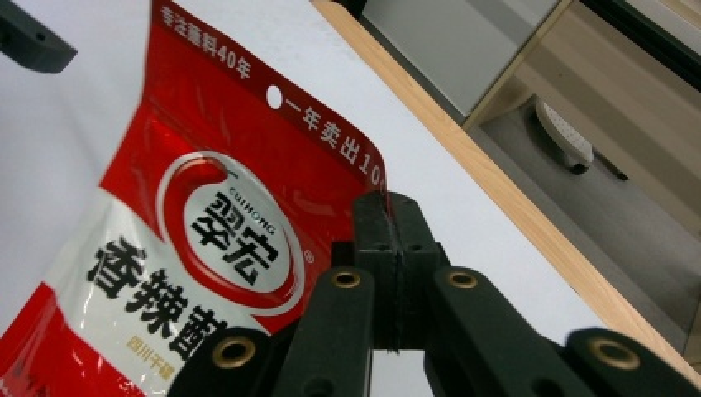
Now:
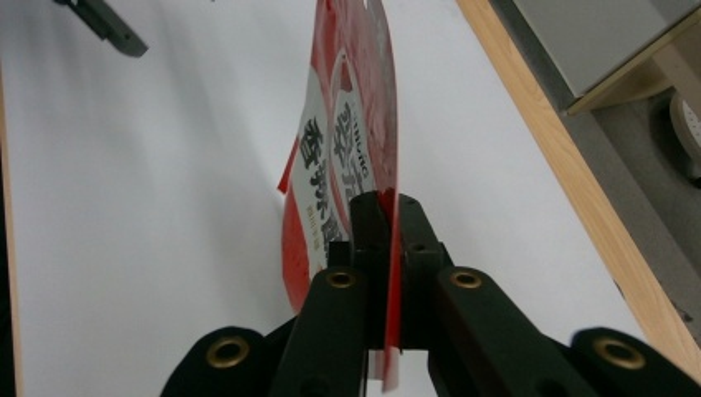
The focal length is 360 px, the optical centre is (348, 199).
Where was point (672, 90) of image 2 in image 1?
[534, 97]
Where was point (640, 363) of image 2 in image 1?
on the gripper
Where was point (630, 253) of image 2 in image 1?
[571, 253]
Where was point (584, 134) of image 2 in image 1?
[480, 147]
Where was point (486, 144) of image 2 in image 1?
[418, 179]
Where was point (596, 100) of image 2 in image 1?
[480, 116]
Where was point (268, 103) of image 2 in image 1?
hidden
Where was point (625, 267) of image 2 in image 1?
[571, 267]
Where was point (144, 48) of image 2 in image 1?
moved
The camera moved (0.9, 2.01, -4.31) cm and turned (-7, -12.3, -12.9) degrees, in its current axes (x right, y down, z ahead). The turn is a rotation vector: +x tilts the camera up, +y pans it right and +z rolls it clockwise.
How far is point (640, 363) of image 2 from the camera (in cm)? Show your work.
Same point in image 1: it moves with the camera, so can't triangulate
Depth by eye ≈ 5.4 cm
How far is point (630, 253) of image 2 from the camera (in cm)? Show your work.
Same point in image 1: (571, 253)
Lens distortion: small
Corrected for the turn = (571, 253) rotated by (7, 12.3, 12.9) degrees = (672, 279)
Parallax in x = 672 - 630 = 42 px
Pixels from centre = 672 - 348 = 324 px
Depth = (focal length × move right - pixels from centre × move ahead) / parallax = (360 × 0.9 - 324 × (-4.31)) / 42 = (324 - (-1396.44)) / 42 = 1720.44 / 42 = 41.0 cm
